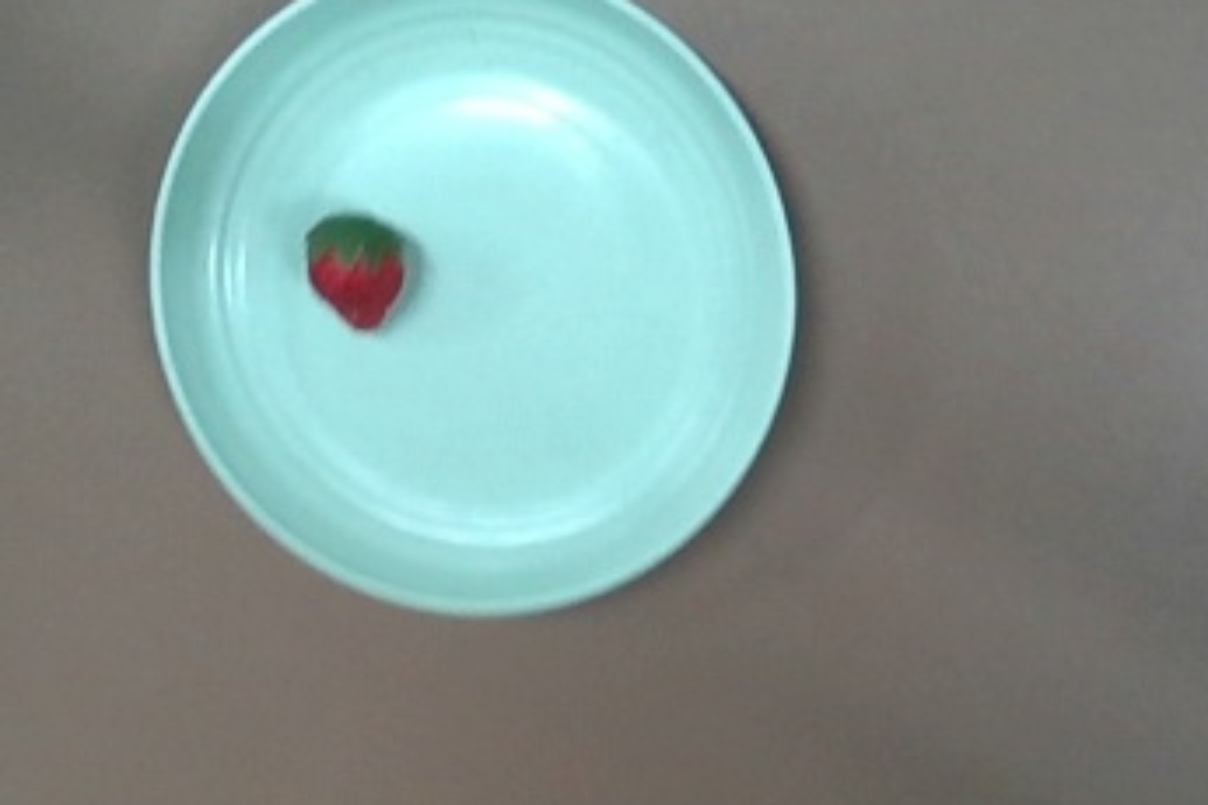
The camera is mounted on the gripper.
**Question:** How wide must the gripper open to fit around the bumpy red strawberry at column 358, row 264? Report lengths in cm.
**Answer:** 2.8 cm.

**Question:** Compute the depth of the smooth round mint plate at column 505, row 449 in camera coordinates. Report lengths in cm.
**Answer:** 44.3 cm.

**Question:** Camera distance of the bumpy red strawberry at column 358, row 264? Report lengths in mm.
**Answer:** 406 mm.

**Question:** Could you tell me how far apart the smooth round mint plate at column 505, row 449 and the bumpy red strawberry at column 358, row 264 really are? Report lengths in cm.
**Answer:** 7.7 cm.

